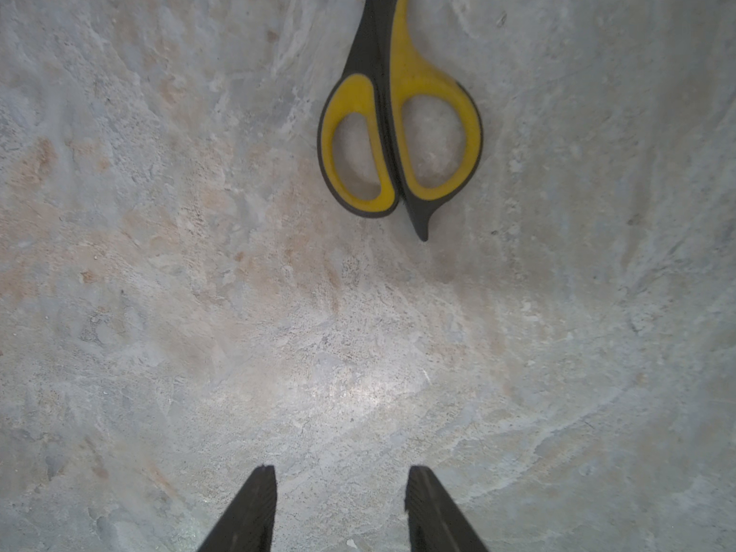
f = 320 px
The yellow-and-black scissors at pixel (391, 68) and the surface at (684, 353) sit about 17.6 centimeters from each other.
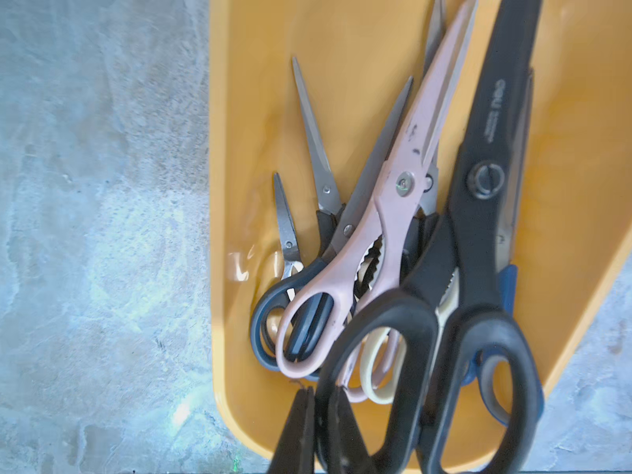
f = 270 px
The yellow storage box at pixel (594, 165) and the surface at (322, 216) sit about 12.7 centimeters from each other.
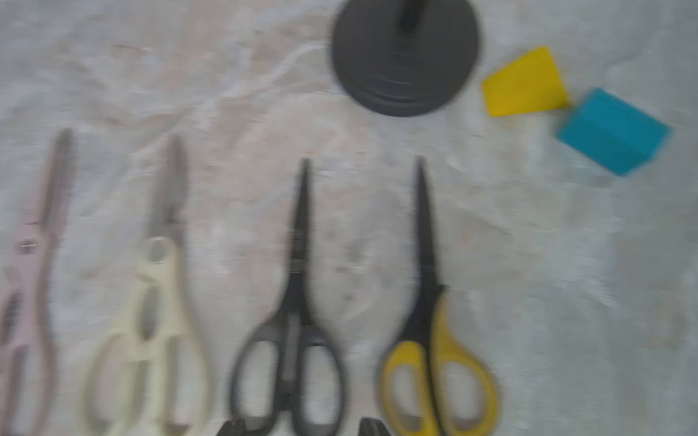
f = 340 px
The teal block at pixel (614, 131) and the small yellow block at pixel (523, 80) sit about 6.4 centimeters from each other.
